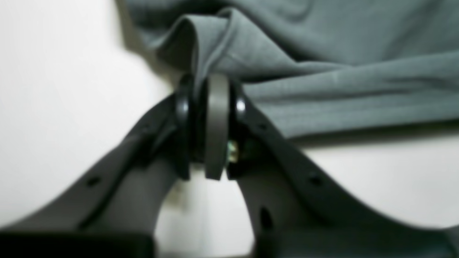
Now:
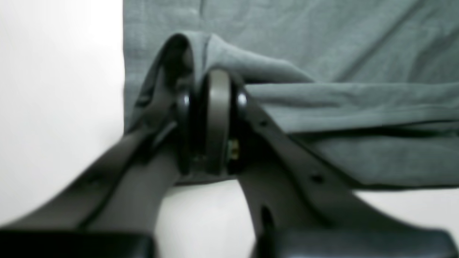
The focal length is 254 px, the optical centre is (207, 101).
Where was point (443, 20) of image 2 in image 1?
out of view
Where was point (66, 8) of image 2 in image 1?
out of view
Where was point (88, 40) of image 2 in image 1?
out of view
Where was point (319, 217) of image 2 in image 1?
on the gripper
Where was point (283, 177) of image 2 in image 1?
on the gripper
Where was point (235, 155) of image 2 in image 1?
on the gripper
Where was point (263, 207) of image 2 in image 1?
on the gripper
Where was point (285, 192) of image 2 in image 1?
on the gripper
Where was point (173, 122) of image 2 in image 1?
on the gripper
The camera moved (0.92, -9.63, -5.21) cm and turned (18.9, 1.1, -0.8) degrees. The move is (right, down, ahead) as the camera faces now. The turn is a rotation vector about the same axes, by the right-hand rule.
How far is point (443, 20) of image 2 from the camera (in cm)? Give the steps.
Match in image 1: out of view, so can't triangulate
Estimated depth ≈ 26.1 cm
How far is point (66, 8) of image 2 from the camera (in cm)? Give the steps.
Match in image 1: out of view, so can't triangulate
Estimated depth ≈ 20.0 cm
